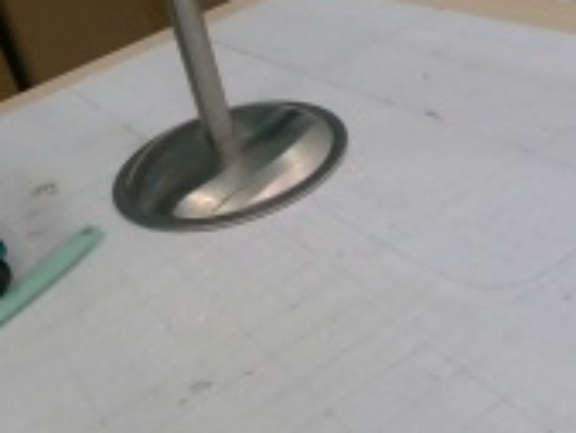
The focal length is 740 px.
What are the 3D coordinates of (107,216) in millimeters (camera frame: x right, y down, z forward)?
(-109, 0, 439)

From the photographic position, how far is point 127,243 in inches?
16.01

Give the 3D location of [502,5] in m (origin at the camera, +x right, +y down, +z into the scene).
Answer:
(0.165, -0.164, 0.590)

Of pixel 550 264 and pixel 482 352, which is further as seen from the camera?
pixel 550 264

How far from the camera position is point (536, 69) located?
476mm

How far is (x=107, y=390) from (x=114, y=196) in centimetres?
17.2

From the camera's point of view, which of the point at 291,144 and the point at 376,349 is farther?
the point at 291,144

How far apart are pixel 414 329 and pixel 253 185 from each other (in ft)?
0.500

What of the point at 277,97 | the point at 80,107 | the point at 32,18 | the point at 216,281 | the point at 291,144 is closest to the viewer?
the point at 216,281

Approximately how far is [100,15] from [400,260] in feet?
6.345

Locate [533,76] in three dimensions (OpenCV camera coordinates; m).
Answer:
(0.149, -0.086, 0.468)

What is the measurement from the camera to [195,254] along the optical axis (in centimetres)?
38.3

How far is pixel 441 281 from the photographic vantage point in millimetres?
325

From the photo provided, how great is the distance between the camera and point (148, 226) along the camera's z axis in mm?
416

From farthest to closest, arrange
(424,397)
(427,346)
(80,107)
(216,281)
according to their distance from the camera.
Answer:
(80,107)
(216,281)
(427,346)
(424,397)

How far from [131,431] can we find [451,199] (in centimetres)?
19.0

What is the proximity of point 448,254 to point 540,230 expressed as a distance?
42mm

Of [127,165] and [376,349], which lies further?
[127,165]

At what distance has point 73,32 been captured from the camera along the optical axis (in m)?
2.057

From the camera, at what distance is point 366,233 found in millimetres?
366

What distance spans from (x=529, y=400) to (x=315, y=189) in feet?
0.596

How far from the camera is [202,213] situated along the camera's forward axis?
41.0 cm

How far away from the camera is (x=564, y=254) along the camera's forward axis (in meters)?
0.323
